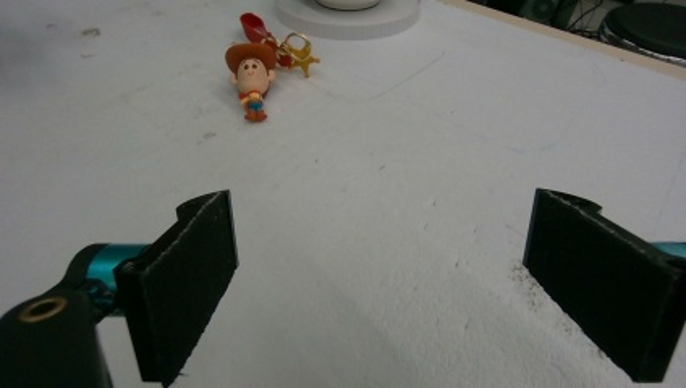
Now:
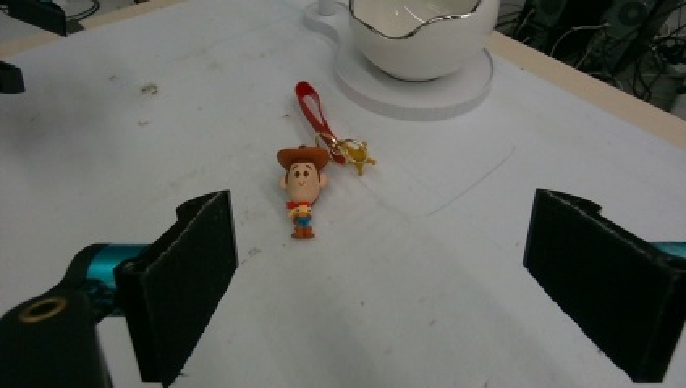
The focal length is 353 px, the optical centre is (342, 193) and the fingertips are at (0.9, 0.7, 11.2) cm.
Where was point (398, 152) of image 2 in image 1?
[340, 61]
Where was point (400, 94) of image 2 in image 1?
[337, 18]
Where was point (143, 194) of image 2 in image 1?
[91, 105]
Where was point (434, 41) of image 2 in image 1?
out of view
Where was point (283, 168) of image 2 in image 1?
[233, 73]
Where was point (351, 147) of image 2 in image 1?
[296, 49]
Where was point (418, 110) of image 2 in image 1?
[355, 28]
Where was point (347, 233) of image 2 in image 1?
[297, 115]
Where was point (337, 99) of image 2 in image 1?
[279, 28]
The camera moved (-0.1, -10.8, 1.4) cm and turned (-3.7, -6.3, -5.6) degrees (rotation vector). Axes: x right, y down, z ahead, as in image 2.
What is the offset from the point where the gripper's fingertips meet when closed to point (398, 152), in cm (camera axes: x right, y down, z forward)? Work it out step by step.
Same point in image 1: (340, 61)
Lens distortion: small
Without the rotation = (340, 61) rotated by (3.7, 6.3, 5.6) degrees = (394, 36)
Disparity in y = 36 - 152 = -116 px
Pixels from centre = 36 - 193 = -157 px
Depth = (focal length × move down - pixels from centre × move ahead) / disparity = (353 × (-10.8) - (-157) × 1.4) / (-116) = (-3812.4 - (-219.8)) / (-116) = -3592.6 / (-116) = 31.0 cm
Right of the camera = (x - centre x) × depth / focal length = (398 - 342) × 31.0 / 353 = 4.9 cm
Down from the camera = (y - centre y) × depth / focal length = (152 - 193) × 31.0 / 353 = -3.6 cm
From the fingertips = (right, down, depth) - fingertips = (4.9, -3.6, 31.0) - (0.9, 0.7, 11.2) = (4.0, -4.3, 19.8) cm
Between the fingers? no
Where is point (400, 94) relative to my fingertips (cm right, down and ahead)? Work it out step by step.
Same point in image 1: (337, 18)
Lens distortion: small
Without the rotation = (337, 18) rotated by (3.7, 6.3, 5.6) degrees = (395, -10)
Disparity in y = -10 - 94 = -104 px
Pixels from centre = -10 - 193 = -203 px
Depth = (focal length × move down - pixels from centre × move ahead) / disparity = (353 × (-10.8) - (-203) × 1.4) / (-104) = (-3812.4 - (-284.2)) / (-104) = -3528.2 / (-104) = 33.9 cm
Right of the camera = (x - centre x) × depth / focal length = (400 - 342) × 33.9 / 353 = 5.6 cm
Down from the camera = (y - centre y) × depth / focal length = (94 - 193) × 33.9 / 353 = -9.5 cm
From the fingertips = (right, down, depth) - fingertips = (5.6, -9.5, 33.9) - (0.9, 0.7, 11.2) = (4.7, -10.2, 22.7) cm
Between the fingers? no
